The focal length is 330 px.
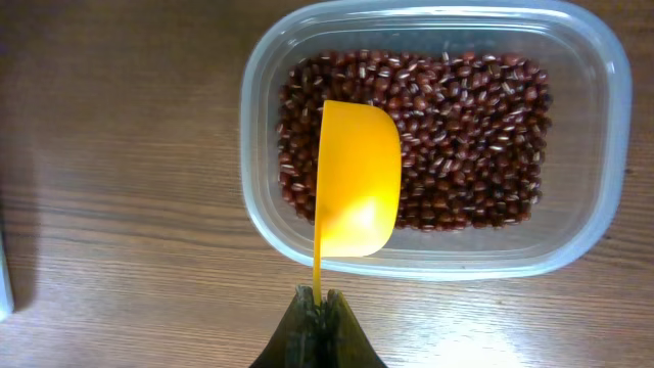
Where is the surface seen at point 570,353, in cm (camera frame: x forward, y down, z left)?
(21.8, 11.3, -16.4)

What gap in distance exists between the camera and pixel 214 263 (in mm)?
231

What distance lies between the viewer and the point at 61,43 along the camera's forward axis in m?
0.226

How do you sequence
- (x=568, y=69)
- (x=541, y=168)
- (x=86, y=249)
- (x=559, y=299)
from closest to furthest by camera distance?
(x=568, y=69) → (x=541, y=168) → (x=559, y=299) → (x=86, y=249)

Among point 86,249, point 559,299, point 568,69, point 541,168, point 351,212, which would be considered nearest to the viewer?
point 351,212

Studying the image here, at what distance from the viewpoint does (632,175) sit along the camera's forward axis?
0.673 feet

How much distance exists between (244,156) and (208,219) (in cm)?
9.9

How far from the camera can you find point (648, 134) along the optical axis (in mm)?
203

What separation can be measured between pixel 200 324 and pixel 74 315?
98 millimetres

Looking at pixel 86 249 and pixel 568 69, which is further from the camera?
pixel 86 249

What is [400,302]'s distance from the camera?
0.734 feet

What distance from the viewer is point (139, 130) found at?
0.745 feet

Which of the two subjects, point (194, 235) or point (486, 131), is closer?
point (486, 131)

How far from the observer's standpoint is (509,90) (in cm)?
16.7

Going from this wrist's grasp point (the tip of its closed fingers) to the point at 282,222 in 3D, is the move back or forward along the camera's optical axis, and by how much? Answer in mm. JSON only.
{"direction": "forward", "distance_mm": 62}

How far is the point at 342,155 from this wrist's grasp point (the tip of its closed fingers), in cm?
4.8

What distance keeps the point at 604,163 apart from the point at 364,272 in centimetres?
11.0

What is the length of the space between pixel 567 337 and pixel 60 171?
0.366 m

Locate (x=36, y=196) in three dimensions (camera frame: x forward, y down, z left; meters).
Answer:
(0.237, 0.010, 0.208)

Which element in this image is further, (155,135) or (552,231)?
(155,135)

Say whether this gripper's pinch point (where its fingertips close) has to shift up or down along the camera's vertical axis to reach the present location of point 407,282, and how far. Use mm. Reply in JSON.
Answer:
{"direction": "down", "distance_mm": 32}

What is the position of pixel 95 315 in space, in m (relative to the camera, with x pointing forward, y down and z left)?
(0.243, 0.097, 0.169)

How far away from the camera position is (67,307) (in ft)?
0.799

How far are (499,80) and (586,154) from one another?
0.053 m

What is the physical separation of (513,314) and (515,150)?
0.115m

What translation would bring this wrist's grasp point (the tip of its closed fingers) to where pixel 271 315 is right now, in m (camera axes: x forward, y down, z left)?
(0.137, 0.057, 0.037)

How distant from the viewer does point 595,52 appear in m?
0.132
